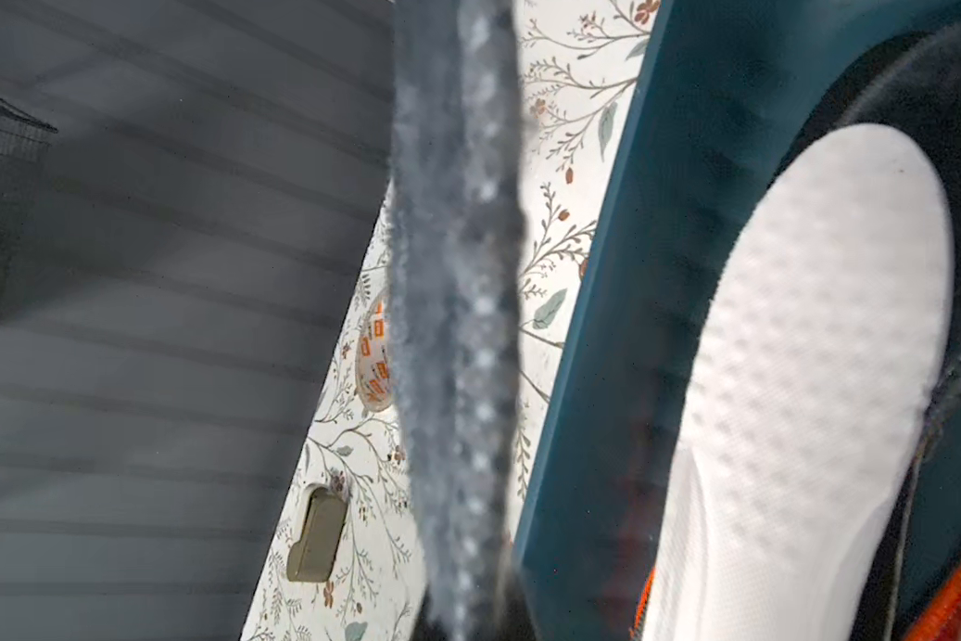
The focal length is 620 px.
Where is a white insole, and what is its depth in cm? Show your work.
Location: (828, 315)
Opposite edges: (676, 449), (889, 507)
Apparent span = √((889 − 676)² + (507 − 449)²) = 221 px
Real span ≈ 6.4 cm
Distance from the camera = focal length × real span ÷ apparent span = 620 × 6.4 ÷ 221 = 18.0 cm
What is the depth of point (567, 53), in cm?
40.6
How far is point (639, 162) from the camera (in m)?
0.24
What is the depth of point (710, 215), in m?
0.26
